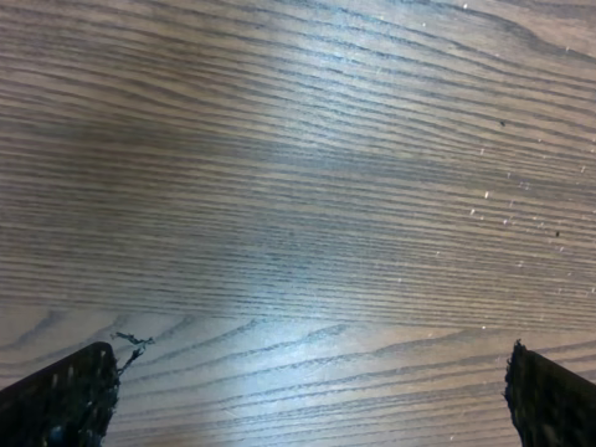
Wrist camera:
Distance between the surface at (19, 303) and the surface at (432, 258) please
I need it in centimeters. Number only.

20.3

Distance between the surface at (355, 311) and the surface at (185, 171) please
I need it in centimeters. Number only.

11.1

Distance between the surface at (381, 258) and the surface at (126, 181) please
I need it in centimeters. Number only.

12.6

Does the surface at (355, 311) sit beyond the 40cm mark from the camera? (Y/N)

N

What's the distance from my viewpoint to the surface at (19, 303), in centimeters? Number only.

19.4

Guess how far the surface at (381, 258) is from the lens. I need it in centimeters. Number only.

20.5

